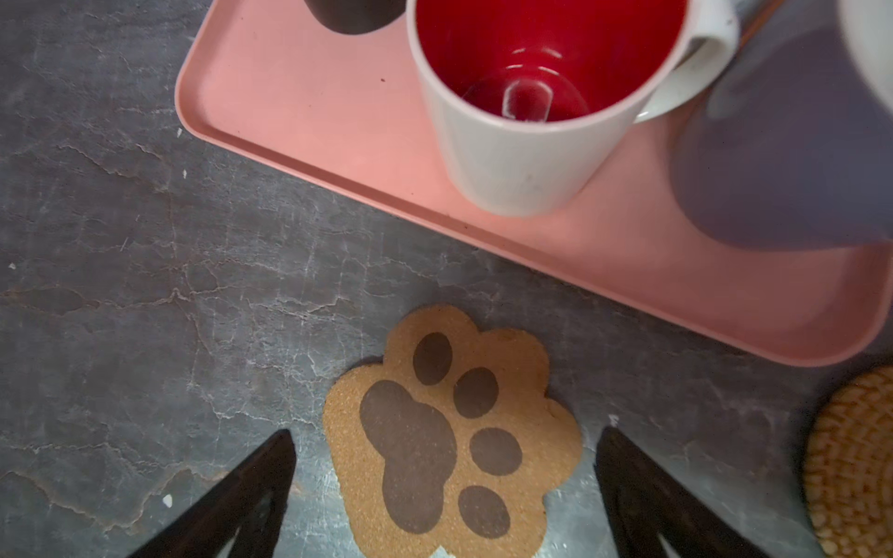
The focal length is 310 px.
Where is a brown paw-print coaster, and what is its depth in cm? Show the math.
Location: (454, 444)
Edge pixels: (325, 431), (578, 431)
Apparent size = 578 - 325 = 253 px
Physical size ≈ 12.9 cm
Distance from the camera = focal length · physical size / apparent size = 310 · 12.9 / 253 = 15.8 cm
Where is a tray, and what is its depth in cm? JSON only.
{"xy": [305, 97], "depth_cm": 19.6}
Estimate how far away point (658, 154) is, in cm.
16.2
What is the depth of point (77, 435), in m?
0.189
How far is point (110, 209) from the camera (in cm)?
20.9
